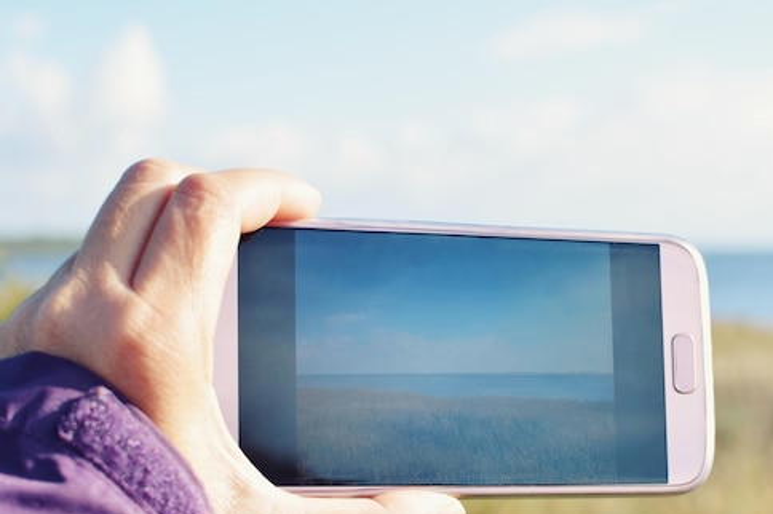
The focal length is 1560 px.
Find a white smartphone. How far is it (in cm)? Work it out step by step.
Location: (465, 359)
Endpoints: (216, 350), (709, 369)
Apparent span = √((709 − 216)² + (369 − 350)²) = 493 px
Physical span ≈ 12.8 cm
Depth = focal length × physical span ÷ apparent span = 1560 × 12.8 ÷ 493 = 40.5 cm
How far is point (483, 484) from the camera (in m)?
0.39
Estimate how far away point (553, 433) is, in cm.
40.7
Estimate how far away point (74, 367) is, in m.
0.33
